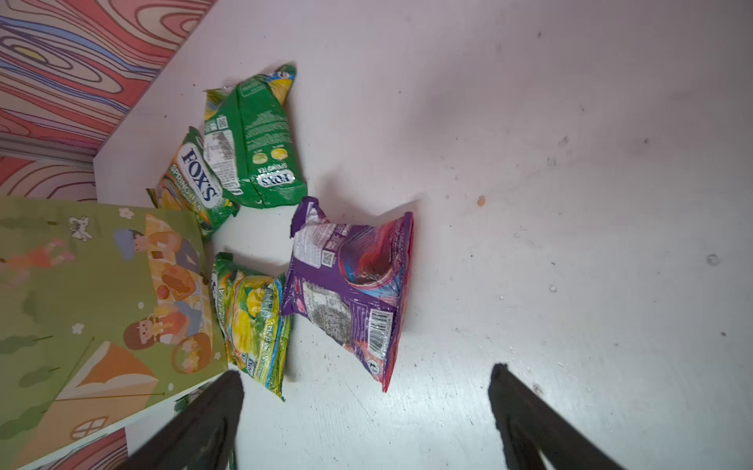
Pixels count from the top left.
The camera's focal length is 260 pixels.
### If only the right half of the picture were kept, would the green packet at <252, 159> be cropped out?
yes

### Starting from the middle of the photo, should the arm slide left or right to avoid the green packet at <252, 159>?
right

